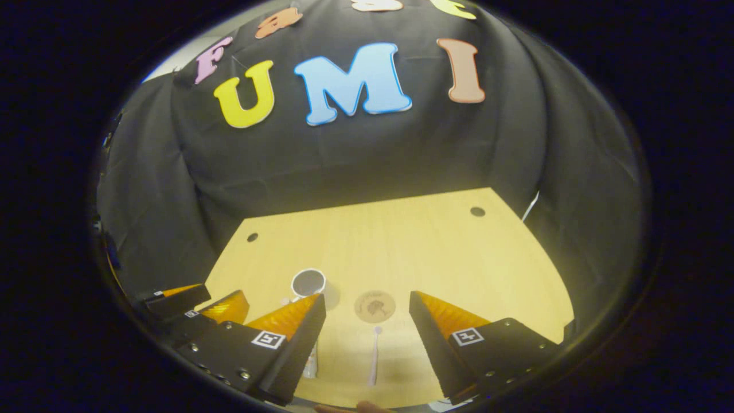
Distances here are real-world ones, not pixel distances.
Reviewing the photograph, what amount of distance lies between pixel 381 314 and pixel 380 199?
491 mm

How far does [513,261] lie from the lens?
1.178 ft

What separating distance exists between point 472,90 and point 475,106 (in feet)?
0.228

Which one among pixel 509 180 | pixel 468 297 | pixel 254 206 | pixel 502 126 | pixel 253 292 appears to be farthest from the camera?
pixel 254 206

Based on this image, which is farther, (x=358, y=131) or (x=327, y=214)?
(x=327, y=214)

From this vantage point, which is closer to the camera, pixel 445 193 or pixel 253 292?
pixel 253 292

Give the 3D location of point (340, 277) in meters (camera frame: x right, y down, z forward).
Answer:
(-0.073, 0.197, 0.449)

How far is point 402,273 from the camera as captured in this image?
0.430 meters

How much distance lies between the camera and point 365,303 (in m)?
0.372

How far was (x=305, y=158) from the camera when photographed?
0.602 m

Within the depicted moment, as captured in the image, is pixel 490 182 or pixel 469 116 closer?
pixel 469 116

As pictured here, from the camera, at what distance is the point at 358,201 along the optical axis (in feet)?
2.391

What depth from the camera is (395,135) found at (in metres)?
0.547

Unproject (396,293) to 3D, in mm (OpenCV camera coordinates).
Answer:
(66, 217, 384)

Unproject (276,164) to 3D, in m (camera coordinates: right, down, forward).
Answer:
(-0.346, -0.198, 0.615)

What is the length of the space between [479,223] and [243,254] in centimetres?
86.3

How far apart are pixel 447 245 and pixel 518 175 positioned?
1.760 ft

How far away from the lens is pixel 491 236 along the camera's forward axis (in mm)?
453

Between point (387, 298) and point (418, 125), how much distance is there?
1.880 feet

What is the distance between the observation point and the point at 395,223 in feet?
1.951

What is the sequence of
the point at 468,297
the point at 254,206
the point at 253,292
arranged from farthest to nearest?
the point at 254,206
the point at 253,292
the point at 468,297

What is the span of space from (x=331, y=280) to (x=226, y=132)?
28.73 inches

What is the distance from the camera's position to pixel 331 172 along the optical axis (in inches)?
25.27
